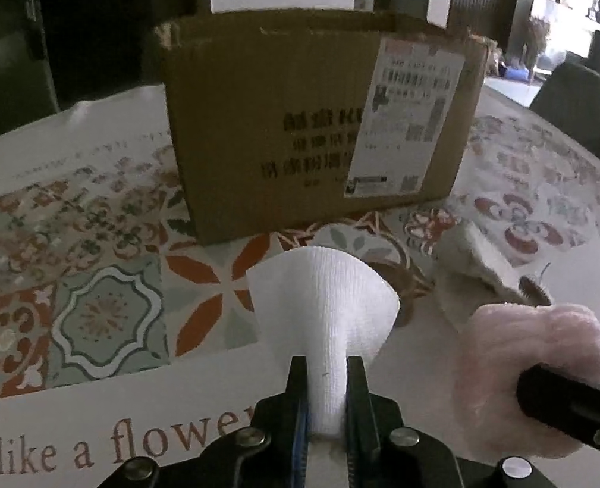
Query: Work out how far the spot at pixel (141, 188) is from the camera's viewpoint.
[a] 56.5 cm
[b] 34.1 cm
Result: [b] 34.1 cm
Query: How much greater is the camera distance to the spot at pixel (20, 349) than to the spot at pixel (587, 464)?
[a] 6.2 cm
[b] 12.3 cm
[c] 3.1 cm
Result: [a] 6.2 cm
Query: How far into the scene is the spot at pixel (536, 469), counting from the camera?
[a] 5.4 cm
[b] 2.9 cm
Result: [a] 5.4 cm
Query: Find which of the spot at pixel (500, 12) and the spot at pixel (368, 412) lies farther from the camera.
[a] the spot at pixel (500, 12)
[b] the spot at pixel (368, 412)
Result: [a] the spot at pixel (500, 12)
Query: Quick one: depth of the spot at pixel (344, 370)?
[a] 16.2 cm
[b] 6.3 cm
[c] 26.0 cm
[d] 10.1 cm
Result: [d] 10.1 cm
